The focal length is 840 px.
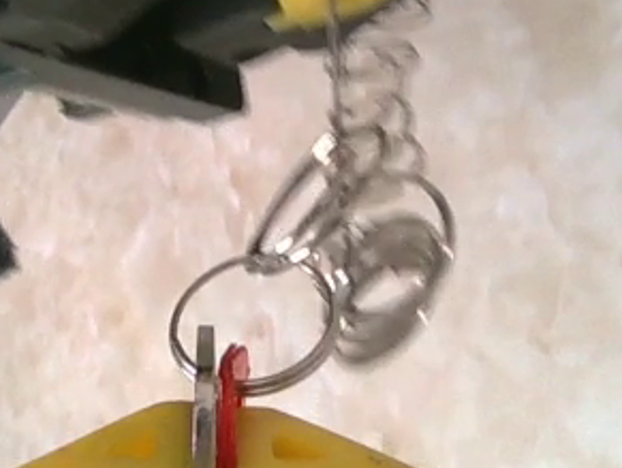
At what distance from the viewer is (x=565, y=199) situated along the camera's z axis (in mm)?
355

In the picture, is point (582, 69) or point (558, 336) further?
point (582, 69)

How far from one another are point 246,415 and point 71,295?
1.545 feet

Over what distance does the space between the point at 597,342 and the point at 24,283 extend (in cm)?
39.1

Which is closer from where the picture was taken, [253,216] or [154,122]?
[253,216]

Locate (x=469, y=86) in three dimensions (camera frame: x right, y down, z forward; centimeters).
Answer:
(7.4, -7.0, 40.3)

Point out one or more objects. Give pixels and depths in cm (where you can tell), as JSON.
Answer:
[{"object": "keyring", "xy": [266, 319]}, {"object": "key", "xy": [229, 379], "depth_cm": 8.7}]

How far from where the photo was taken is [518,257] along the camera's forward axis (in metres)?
0.36

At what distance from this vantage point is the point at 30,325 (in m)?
0.55

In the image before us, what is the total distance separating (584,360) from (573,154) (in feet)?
0.28

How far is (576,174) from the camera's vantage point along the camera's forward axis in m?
0.36

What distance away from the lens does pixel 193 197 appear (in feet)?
1.63

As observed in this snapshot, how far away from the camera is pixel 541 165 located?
36.7cm

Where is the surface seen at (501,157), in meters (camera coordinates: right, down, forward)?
(0.083, -0.035, 0.380)

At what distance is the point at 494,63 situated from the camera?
0.40 meters

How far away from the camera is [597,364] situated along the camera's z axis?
0.33 m

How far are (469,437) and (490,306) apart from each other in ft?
0.17

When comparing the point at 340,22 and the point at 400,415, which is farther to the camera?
the point at 400,415
